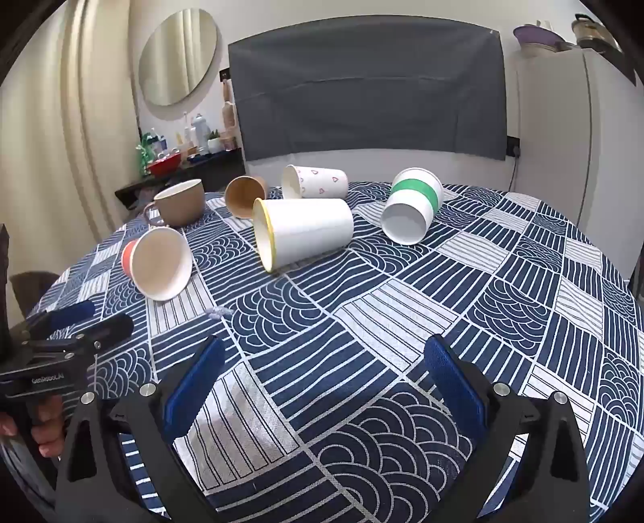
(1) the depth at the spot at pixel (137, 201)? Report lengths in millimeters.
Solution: Approximately 1004 mm.
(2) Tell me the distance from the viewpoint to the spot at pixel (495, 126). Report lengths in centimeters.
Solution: Approximately 70.2 cm.
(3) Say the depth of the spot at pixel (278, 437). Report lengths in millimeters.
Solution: Approximately 114 mm.
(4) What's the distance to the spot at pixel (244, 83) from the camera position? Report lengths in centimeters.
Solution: Approximately 83.4 cm.
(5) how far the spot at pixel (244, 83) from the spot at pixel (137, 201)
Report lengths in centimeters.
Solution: Approximately 79.8 cm.
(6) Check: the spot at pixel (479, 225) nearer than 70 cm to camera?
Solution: Yes.
